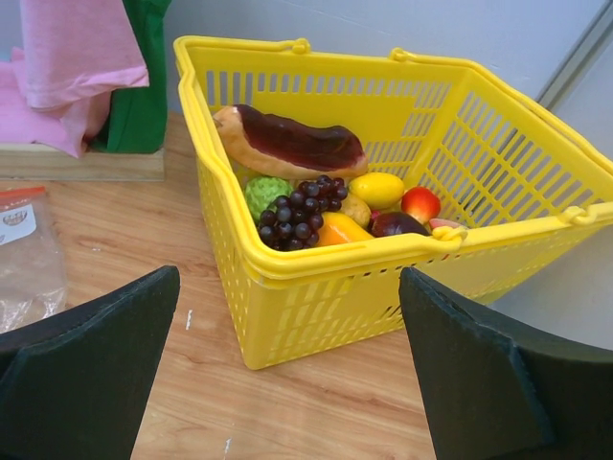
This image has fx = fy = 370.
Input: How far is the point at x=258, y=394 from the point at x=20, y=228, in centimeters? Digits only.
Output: 36.3
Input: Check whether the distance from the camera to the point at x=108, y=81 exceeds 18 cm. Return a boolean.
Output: true
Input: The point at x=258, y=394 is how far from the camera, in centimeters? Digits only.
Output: 39.4
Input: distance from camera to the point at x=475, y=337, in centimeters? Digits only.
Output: 8.5
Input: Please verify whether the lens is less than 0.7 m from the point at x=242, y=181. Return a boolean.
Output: true
